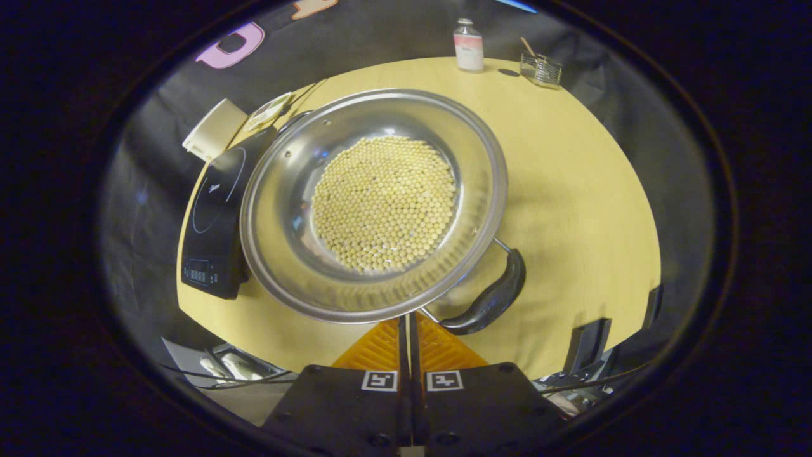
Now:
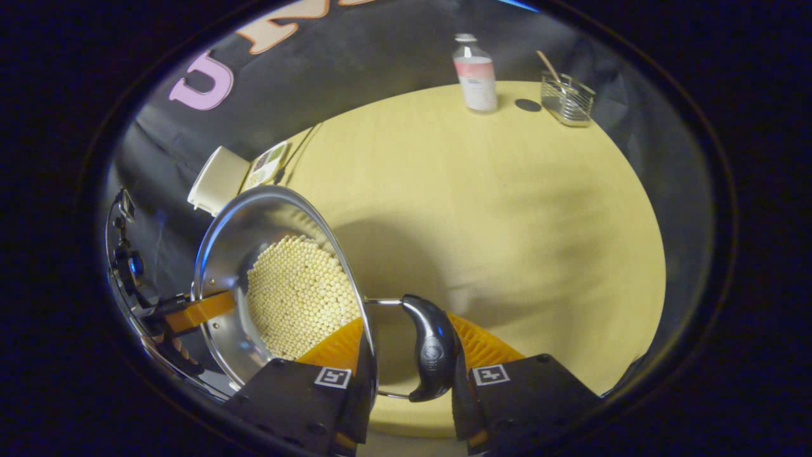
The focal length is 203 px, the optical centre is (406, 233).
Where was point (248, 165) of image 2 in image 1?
[246, 115]
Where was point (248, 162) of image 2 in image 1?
[246, 113]
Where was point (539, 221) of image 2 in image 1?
[520, 132]
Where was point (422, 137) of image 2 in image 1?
[421, 83]
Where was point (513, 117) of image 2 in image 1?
[496, 78]
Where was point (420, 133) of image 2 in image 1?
[419, 81]
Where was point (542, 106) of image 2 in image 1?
[520, 74]
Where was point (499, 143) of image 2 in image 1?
[484, 89]
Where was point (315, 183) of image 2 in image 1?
hidden
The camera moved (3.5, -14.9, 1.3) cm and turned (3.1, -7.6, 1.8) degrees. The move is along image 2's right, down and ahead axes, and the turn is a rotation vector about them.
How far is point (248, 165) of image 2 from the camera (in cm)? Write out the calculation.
Match in image 1: (246, 115)
Lens distortion: too large to triangulate
Depth ≈ 49.9 cm
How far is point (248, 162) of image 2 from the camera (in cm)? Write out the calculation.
Match in image 1: (246, 113)
Lens distortion: too large to triangulate
Depth ≈ 50.9 cm
